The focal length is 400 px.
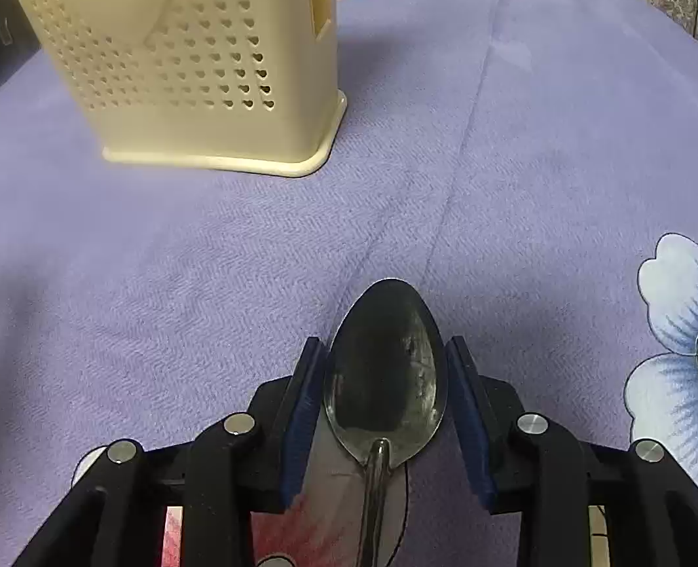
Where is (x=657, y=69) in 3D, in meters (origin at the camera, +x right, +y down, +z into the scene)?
(0.227, -0.155, 0.201)

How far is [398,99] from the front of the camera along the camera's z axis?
7.50 inches

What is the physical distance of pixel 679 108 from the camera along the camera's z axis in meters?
0.180

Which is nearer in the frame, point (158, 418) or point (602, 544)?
point (602, 544)

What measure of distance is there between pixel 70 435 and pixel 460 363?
0.147 metres

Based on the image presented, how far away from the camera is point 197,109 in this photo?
0.147 metres

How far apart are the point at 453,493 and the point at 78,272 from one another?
0.581 feet

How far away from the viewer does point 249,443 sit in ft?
0.254

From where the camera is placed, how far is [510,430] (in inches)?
3.08

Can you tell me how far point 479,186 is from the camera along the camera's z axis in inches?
6.31

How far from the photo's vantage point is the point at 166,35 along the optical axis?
0.114m

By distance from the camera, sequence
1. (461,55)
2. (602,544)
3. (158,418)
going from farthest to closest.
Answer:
(461,55), (158,418), (602,544)

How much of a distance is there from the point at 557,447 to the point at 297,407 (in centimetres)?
5.8

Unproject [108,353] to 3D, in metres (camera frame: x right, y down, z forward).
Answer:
(-0.096, 0.029, 0.138)

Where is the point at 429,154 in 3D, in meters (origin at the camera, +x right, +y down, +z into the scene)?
(0.036, -0.058, 0.171)

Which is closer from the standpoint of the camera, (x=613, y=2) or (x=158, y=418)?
(x=158, y=418)

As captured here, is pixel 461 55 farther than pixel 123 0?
Yes

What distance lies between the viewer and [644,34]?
0.744 ft

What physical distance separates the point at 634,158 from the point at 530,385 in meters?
0.137

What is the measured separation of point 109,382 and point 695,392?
0.742ft

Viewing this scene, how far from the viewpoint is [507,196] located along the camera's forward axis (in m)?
0.157

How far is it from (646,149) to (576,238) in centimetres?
8.8

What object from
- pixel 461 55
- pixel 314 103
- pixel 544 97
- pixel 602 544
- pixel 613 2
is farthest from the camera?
pixel 613 2
